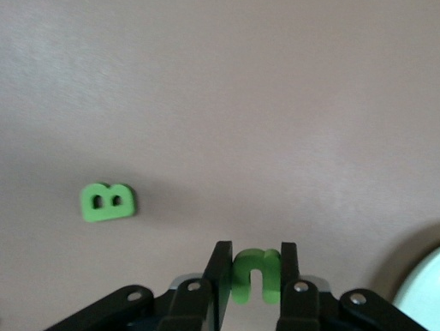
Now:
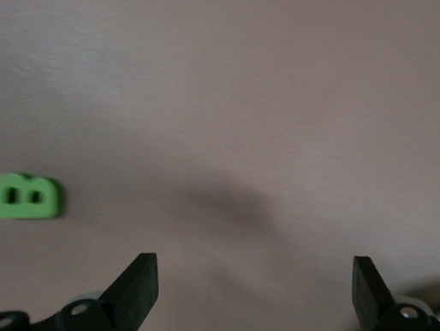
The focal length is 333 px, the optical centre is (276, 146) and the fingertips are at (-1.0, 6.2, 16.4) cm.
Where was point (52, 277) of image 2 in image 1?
[138, 265]
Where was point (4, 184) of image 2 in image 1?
[90, 193]
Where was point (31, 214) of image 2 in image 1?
[114, 215]
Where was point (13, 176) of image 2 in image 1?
[96, 185]
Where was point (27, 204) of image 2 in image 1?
[110, 207]
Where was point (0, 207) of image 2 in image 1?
[90, 212]
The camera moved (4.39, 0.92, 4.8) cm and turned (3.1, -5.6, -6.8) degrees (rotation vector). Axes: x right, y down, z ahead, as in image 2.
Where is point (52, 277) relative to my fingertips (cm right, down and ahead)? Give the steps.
In image 1: (138, 265)
Lens distortion: small
Corrected for the turn = (138, 265) rotated by (-3.1, 5.6, 6.8) degrees = (159, 266)
Parallax in x = 159 − 52 = 107 px
Pixels from centre = 159 − 276 = -117 px
Depth = (focal length × move right − pixels from centre × move ahead) / parallax = (333 × 4.39 − (-117) × 4.8) / 107 = (1461.87 − (-561.6)) / 107 = 2023.47 / 107 = 18.9 cm
Right of the camera ≈ -12.9 cm
Down from the camera ≈ 7.5 cm
From the fingertips = (right, down, depth) − fingertips = (-12.9, 7.5, 18.9) − (-1.0, 6.2, 16.4) = (-11.9, 1.3, 2.5) cm
Would the fingertips close on that exact spot? no
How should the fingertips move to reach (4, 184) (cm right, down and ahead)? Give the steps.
In image 1: (90, 193)
Lens distortion: small
Corrected for the turn = (90, 193) rotated by (-3.1, 5.6, 6.8) degrees = (124, 189)
Parallax in x = 124 − 4 = 120 px
Pixels from centre = 124 − 276 = -152 px
Depth = (focal length × move right − pixels from centre × move ahead) / parallax = (333 × 4.39 − (-152) × 4.8) / 120 = (1461.87 − (-729.6)) / 120 = 2191.47 / 120 = 18.3 cm
Right of the camera = (x − centre x) × depth / focal length = (4 − 276) × 18.3 / 333 = -14.9 cm
Down from the camera = (y − centre y) × depth / focal length = (184 − 146) × 18.3 / 333 = 2.1 cm
From the fingertips = (right, down, depth) − fingertips = (-14.9, 2.1, 18.3) − (-1.0, 6.2, 16.4) = (-13.9, -4.1, 1.9) cm
Would the fingertips close on that exact spot? no
